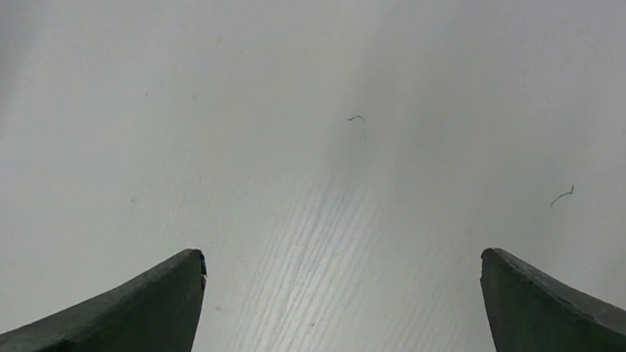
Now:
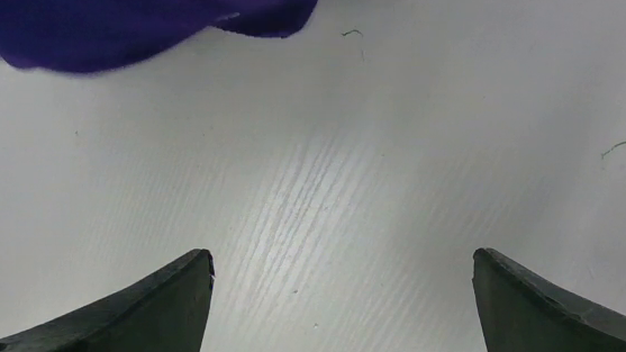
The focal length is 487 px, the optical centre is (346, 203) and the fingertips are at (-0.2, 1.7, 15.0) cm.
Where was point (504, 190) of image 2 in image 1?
[479, 233]
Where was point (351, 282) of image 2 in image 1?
[359, 314]
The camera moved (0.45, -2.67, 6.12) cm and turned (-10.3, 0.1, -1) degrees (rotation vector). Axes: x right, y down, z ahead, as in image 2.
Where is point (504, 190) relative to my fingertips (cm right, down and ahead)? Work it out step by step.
Match in image 1: (479, 233)
Lens distortion: small
Without the rotation = (479, 233) rotated by (10.3, -0.1, 1) degrees = (479, 147)
Parallax in y = 147 - 190 = -43 px
Pixels from centre = 147 - 203 = -56 px
Depth = (focal length * move down - pixels from centre * move ahead) / parallax = (487 * (-2.67) - (-56) * 6.12) / (-43) = (-1300.29 - (-342.72)) / (-43) = -957.57 / (-43) = 22.3 cm
Right of the camera = (x - centre x) * depth / focal length = (504 - 346) * 22.3 / 487 = 7.2 cm
Down from the camera = (y - centre y) * depth / focal length = (190 - 203) * 22.3 / 487 = -0.6 cm
Offset = (right, down, depth) - fingertips = (7.2, -0.6, 22.3) - (-0.2, 1.7, 15.0) = (7.4, -2.3, 7.3) cm
If I closed now, would that point be between the fingertips? no
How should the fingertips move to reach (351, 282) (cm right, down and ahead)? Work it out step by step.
Match in image 1: (359, 314)
Lens distortion: small
Without the rotation = (359, 314) rotated by (10.3, -0.1, 1) degrees = (357, 225)
Parallax in y = 225 - 282 = -57 px
Pixels from centre = 225 - 203 = 22 px
Depth = (focal length * move down - pixels from centre * move ahead) / parallax = (487 * (-2.67) - 22 * 6.12) / (-57) = (-1300.29 - 134.64) / (-57) = -1434.93 / (-57) = 25.2 cm
Right of the camera = (x - centre x) * depth / focal length = (351 - 346) * 25.2 / 487 = 0.3 cm
Down from the camera = (y - centre y) * depth / focal length = (282 - 203) * 25.2 / 487 = 4.1 cm
Offset = (right, down, depth) - fingertips = (0.3, 4.1, 25.2) - (-0.2, 1.7, 15.0) = (0.5, 2.4, 10.2) cm
If I closed now, would that point be between the fingertips? no
